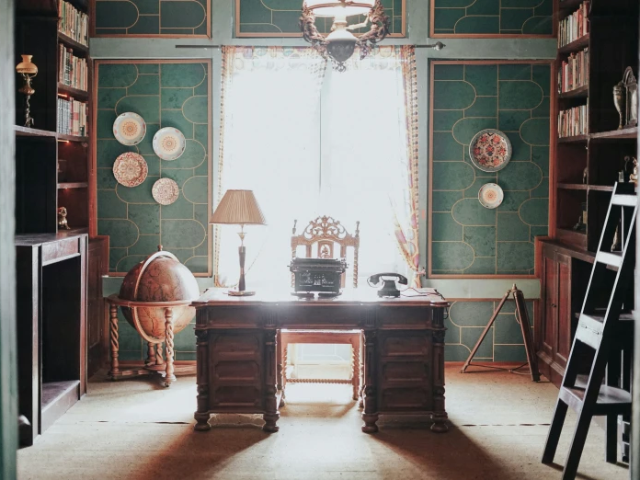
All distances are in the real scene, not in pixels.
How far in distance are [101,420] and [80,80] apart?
299 cm

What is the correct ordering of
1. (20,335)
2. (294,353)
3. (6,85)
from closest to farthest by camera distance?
(6,85) → (20,335) → (294,353)

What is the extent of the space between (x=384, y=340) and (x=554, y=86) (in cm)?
322

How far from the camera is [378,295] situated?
5514mm

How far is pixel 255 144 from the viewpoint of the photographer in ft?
23.2

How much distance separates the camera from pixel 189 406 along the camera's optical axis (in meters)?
5.88

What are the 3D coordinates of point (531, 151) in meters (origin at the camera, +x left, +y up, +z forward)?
(-1.94, 0.82, 7.18)

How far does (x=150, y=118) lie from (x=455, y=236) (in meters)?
3.02

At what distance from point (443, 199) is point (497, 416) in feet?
7.39

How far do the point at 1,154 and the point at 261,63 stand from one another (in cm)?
494

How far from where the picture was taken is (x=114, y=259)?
23.7ft

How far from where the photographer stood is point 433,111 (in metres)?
7.12

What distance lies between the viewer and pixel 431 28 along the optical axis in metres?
7.06

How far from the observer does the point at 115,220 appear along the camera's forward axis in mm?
7190

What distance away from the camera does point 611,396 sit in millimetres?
4323

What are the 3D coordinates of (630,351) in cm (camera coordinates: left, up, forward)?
(-179, -64, 451)

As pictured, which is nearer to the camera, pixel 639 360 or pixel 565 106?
pixel 639 360

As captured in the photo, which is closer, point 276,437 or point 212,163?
point 276,437

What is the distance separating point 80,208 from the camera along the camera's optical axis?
22.8ft

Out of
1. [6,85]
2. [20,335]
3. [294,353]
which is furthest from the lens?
[294,353]

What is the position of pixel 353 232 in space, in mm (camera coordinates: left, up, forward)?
(-309, 72, 7165)

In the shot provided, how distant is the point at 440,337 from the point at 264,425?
135 centimetres

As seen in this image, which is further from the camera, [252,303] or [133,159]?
[133,159]
